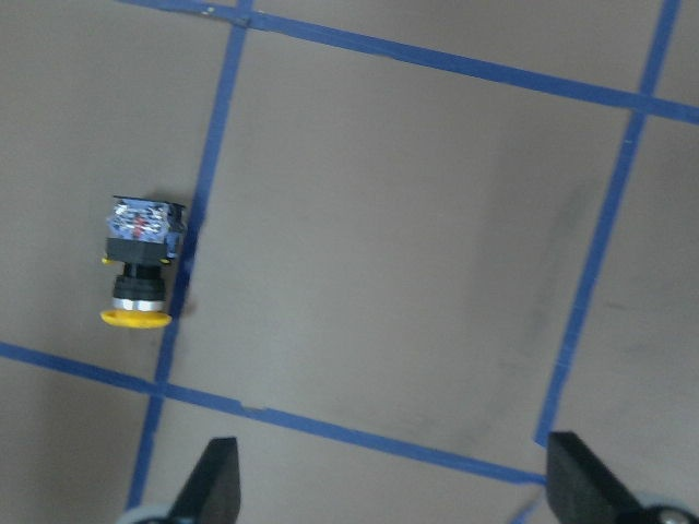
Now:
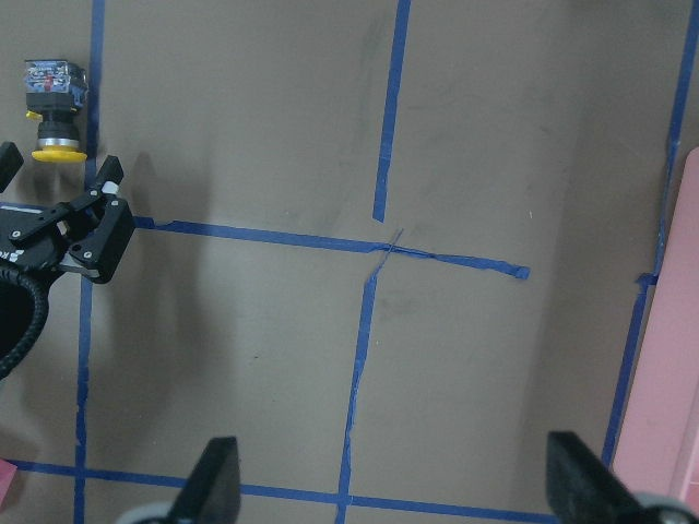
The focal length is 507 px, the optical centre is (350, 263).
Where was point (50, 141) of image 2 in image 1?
[127, 303]
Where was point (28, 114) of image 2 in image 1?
[106, 261]
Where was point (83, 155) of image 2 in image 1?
[165, 320]
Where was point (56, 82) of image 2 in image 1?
[148, 228]
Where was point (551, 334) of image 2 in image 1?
out of view
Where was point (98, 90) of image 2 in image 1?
[198, 233]
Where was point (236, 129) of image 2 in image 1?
[368, 303]
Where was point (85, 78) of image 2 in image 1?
[184, 217]
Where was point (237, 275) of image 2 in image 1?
[340, 488]
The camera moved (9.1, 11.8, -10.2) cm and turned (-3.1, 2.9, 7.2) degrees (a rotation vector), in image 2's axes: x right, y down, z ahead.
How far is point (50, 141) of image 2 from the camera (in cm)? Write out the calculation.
Match in image 1: (127, 303)
Lens distortion: small
With the camera's turn undone = (127, 303) rotated by (3.1, -2.9, -7.2) degrees = (102, 306)
Parallax in y = 306 - 141 = 165 px
Pixels from centre = 306 - 263 = 43 px
Depth = (focal length * move down - pixels from centre * move ahead) / parallax = (507 * 11.8 - 43 * (-10.2)) / 165 = (5982.6 - (-438.6)) / 165 = 6421.2 / 165 = 38.9 cm
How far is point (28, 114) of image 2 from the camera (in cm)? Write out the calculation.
Match in image 1: (106, 261)
Lens distortion: small
With the camera's turn undone = (106, 261) rotated by (3.1, -2.9, -7.2) degrees = (74, 266)
Parallax in y = 266 - 114 = 152 px
Pixels from centre = 266 - 263 = 3 px
Depth = (focal length * move down - pixels from centre * move ahead) / parallax = (507 * 11.8 - 3 * (-10.2)) / 152 = (5982.6 - (-30.6)) / 152 = 6013.2 / 152 = 39.6 cm
